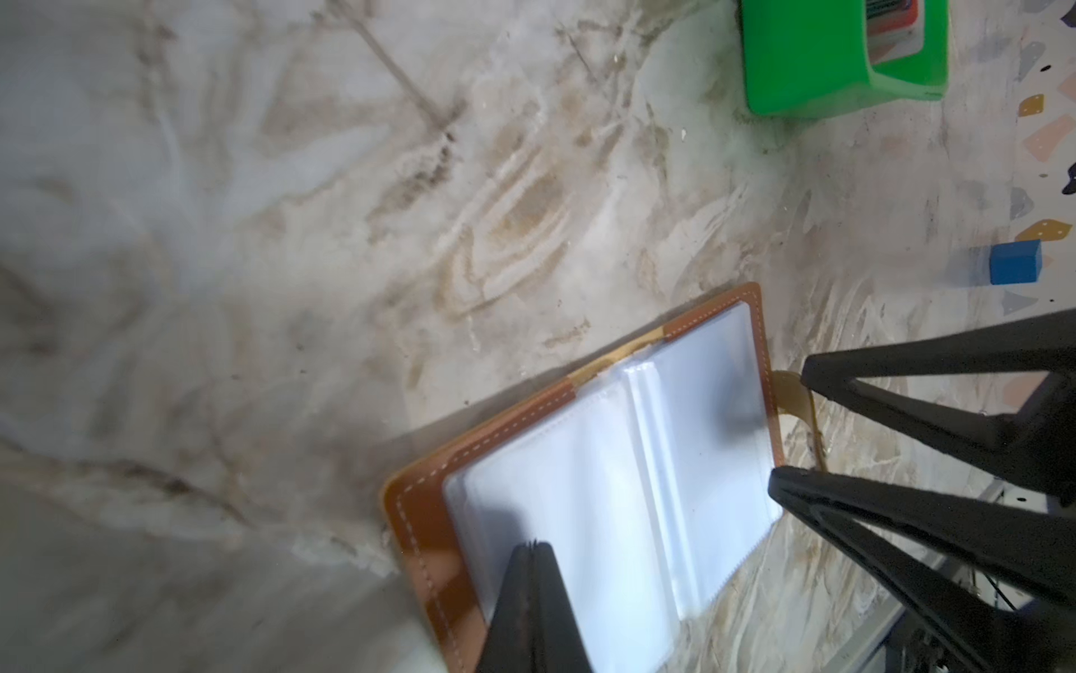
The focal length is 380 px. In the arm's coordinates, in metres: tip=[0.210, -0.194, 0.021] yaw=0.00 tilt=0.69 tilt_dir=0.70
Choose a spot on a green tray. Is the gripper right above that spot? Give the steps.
Green tray: pixel (812, 75)
Spot straight below the gripper: (498, 543)
Offset right in the picture ≈ 0.108 m
Offset up in the picture ≈ 0.140 m
Picture right, in the arm's axes = (cos(yaw), sin(yaw)) = (cos(0.00), sin(0.00)) = (1.000, 0.000)
Picture up, in the arm's axes = (-sin(yaw), cos(yaw)) = (0.000, 1.000)
Move = offset right × picture right + offset up × picture up = 0.108 × (1.000, 0.000) + 0.140 × (0.000, 1.000) = (0.108, 0.140) m
Target = tip + move = (0.210, -0.194) + (0.108, 0.140) = (0.318, -0.054) m
Distance to move = √(0.108² + 0.140²) = 0.177 m
Lined up (within 0.02 m)? 0.177 ≥ 0.02, so no
